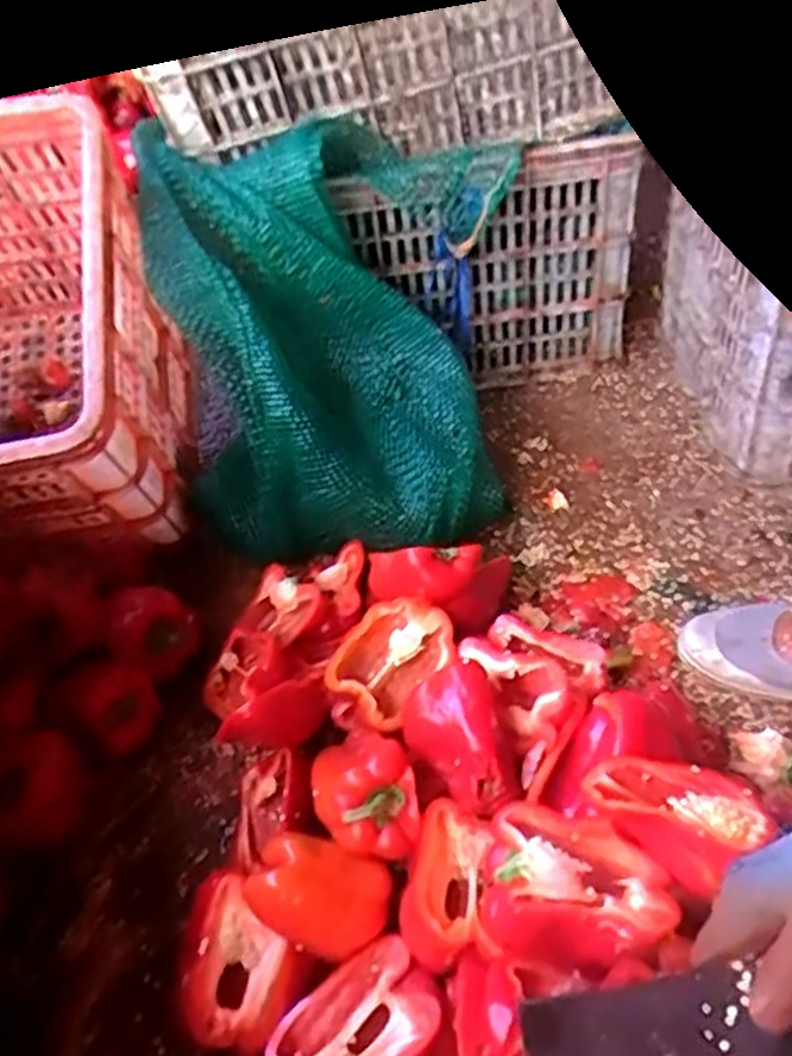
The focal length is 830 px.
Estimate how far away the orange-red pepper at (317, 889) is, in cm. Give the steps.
Opposite edges: (249, 874), (382, 932)
Physical size ≈ 9.5 cm
Size in the image = sqrt((382 - 249)^2 + (932 - 874)^2) = 145 px
Distance from the camera = focal length * physical size / size in the image = 830 * 9.5 / 145 = 54.4 cm
